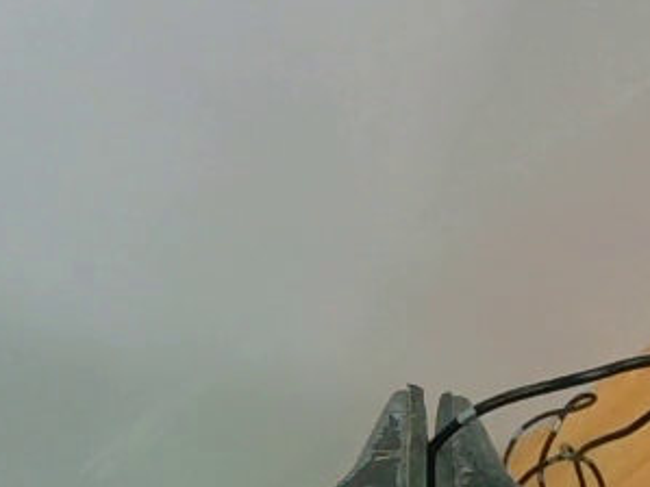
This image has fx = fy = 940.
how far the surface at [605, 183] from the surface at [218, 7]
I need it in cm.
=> ~28.5 cm
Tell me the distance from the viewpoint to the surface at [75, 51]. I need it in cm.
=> ~39.3 cm
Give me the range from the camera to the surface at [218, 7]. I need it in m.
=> ~0.411 m
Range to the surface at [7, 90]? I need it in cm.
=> ~39.0 cm
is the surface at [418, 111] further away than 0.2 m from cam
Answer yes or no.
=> yes
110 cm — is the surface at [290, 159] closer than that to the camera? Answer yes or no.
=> yes
